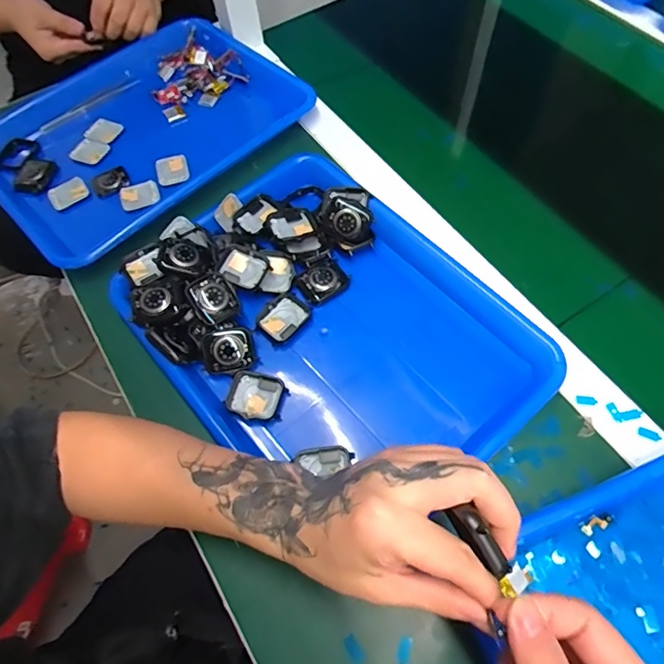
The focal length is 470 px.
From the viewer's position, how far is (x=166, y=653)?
1.392 ft

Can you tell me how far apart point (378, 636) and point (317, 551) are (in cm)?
12.2

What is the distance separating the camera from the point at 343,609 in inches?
12.95

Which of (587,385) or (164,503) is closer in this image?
(164,503)

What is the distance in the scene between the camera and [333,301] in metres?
0.424

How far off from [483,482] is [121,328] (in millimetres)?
416

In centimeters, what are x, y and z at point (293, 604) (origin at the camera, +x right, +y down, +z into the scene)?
(-2.7, 19.3, 33.2)

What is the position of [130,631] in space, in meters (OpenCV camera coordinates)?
(-0.193, 0.287, 0.450)

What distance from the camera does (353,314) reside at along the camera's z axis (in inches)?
16.46

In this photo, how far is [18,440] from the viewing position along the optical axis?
0.320 meters

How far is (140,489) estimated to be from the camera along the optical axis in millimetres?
309

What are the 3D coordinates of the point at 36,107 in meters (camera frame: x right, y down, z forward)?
(-0.333, -0.253, 0.529)

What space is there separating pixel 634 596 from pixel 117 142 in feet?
2.059

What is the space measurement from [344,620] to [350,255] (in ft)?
0.970

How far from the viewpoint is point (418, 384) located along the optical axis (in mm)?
397

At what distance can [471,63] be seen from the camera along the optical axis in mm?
826

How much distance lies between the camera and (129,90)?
569 mm

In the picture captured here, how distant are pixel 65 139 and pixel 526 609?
63.8cm

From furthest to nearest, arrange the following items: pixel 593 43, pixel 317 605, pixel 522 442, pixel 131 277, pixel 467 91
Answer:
1. pixel 467 91
2. pixel 593 43
3. pixel 131 277
4. pixel 522 442
5. pixel 317 605

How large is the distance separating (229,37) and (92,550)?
102.6 centimetres

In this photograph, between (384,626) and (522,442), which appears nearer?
(384,626)

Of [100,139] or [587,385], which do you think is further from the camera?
[100,139]

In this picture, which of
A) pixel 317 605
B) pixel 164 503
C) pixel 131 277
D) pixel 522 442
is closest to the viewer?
pixel 164 503
